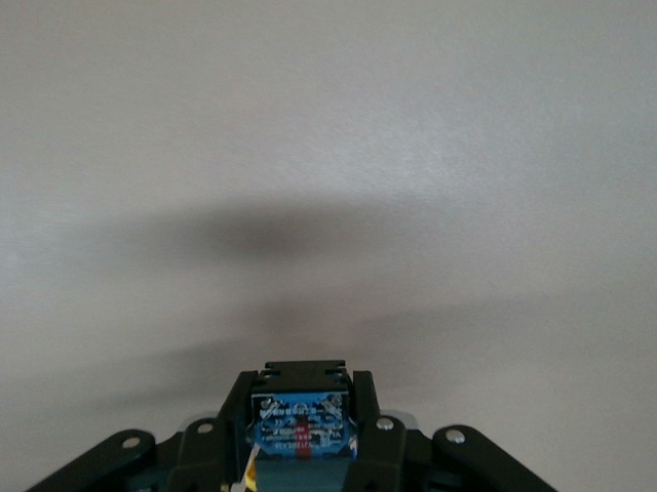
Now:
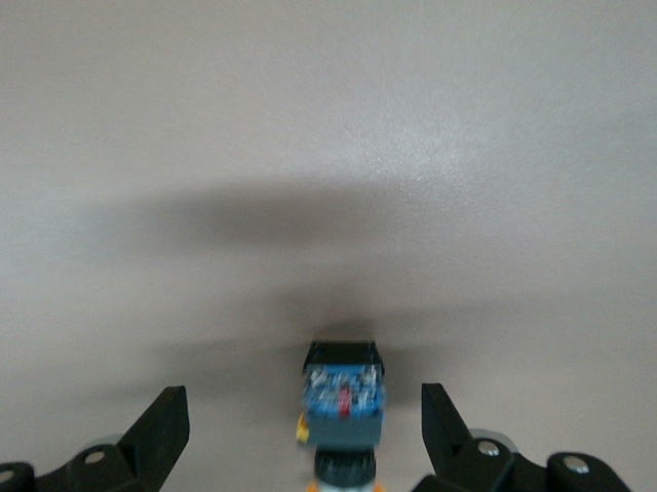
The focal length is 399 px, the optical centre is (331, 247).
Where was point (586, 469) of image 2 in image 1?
on the gripper
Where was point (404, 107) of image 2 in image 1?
[390, 106]
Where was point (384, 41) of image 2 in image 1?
[370, 46]
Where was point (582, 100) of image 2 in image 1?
[551, 100]
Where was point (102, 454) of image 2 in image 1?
on the gripper
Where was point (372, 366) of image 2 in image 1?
moved
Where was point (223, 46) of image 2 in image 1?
[222, 50]
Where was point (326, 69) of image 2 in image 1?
[318, 71]
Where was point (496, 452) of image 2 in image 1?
on the gripper
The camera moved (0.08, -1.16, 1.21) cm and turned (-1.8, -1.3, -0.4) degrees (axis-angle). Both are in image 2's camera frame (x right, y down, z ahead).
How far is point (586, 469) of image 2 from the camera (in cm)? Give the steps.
Same point in image 1: it moves with the camera, so can't triangulate
Depth by eye ≈ 9.2 cm
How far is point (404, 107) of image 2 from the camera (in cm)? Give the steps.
Same point in image 1: (390, 106)
Lens distortion: small
With the camera's turn undone = (390, 106) rotated by (1.8, 1.3, 0.4) degrees = (401, 92)
Disparity in y = 92 − 107 = -15 px
Pixels from centre = 92 − 247 = -155 px
Depth = (focal length × move down − pixels from centre × move ahead) / disparity = (399 × (-1.16) − (-155) × 1.21) / (-15) = (-462.84 − (-187.55)) / (-15) = -275.29 / (-15) = 18.4 cm
